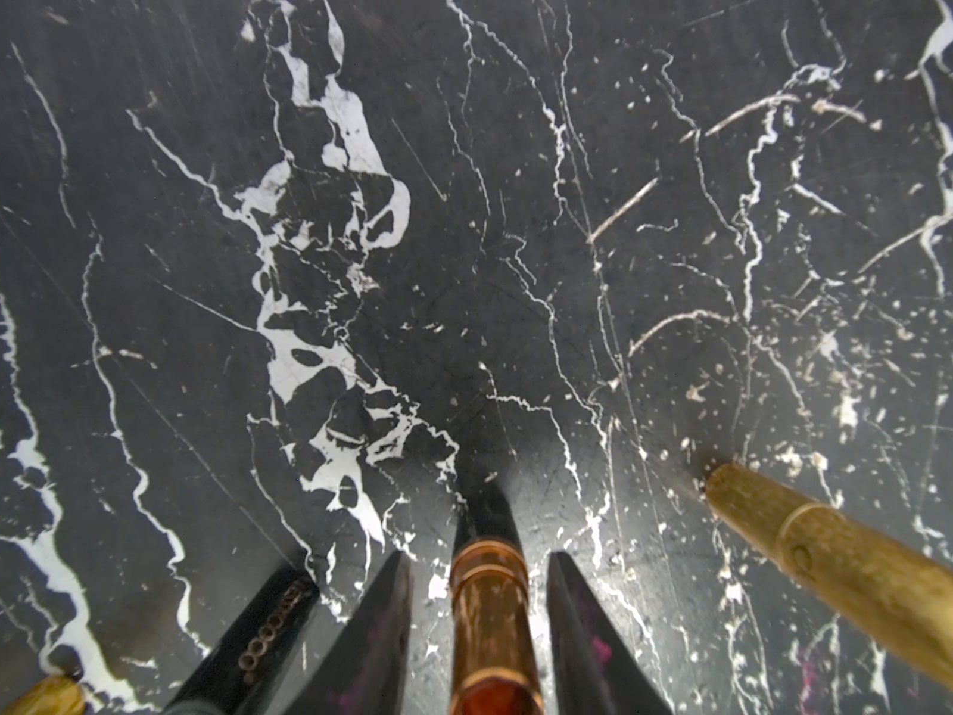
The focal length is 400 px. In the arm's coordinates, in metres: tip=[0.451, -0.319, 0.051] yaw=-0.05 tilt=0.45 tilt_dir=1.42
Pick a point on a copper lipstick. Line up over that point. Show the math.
Copper lipstick: at (492, 612)
Going straight down, the gripper lands at: (484, 575)
Offset right in the image ≈ 0.001 m
Offset up in the image ≈ 0.001 m
Image right, in the arm's axes = (cos(yaw), sin(yaw)) = (cos(-0.05), sin(-0.05)) = (0.999, -0.050)
Image up, in the arm's axes = (-sin(yaw), cos(yaw)) = (0.050, 0.999)
Move = offset right × image right + offset up × image up = 0.001 × (0.999, -0.050) + 0.001 × (0.050, 0.999) = (0.001, 0.001) m
Target = tip + move = (0.451, -0.319) + (0.001, 0.001) = (0.452, -0.318) m
Length of the move = √(0.001² + 0.001²) = 0.001 m
Lined up before moving (within 0.02 m)? 0.001 < 0.02, so yes
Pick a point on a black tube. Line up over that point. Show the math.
Black tube: at (258, 637)
Going straight down, the gripper lands at: (484, 575)
Offset right in the image ≈ -0.060 m
Offset up in the image ≈ -0.022 m
Image right, in the arm's axes = (cos(yaw), sin(yaw)) = (cos(-0.05), sin(-0.05)) = (0.999, -0.050)
Image up, in the arm's axes = (-sin(yaw), cos(yaw)) = (0.050, 0.999)
Move = offset right × image right + offset up × image up = -0.060 × (0.999, -0.050) + (-0.022) × (0.050, 0.999) = (-0.061, -0.019) m
Target = tip + move = (0.451, -0.319) + (-0.061, -0.019) = (0.390, -0.338) m
Length of the move = √((-0.061)² + (-0.019)²) = 0.064 m
Lined up before moving (within 0.02 m)? 0.064 ≥ 0.02, so no
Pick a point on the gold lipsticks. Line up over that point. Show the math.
Gold lipsticks: at (852, 583)
Going straight down, the gripper lands at: (484, 575)
Offset right in the image ≈ 0.075 m
Offset up in the image ≈ 0.006 m
Image right, in the arm's axes = (cos(yaw), sin(yaw)) = (cos(-0.05), sin(-0.05)) = (0.999, -0.050)
Image up, in the arm's axes = (-sin(yaw), cos(yaw)) = (0.050, 0.999)
Move = offset right × image right + offset up × image up = 0.075 × (0.999, -0.050) + 0.006 × (0.050, 0.999) = (0.075, 0.002) m
Target = tip + move = (0.451, -0.319) + (0.075, 0.002) = (0.526, -0.317) m
Length of the move = √(0.075² + 0.002²) = 0.075 m
Lined up before moving (within 0.02 m)? 0.075 ≥ 0.02, so no
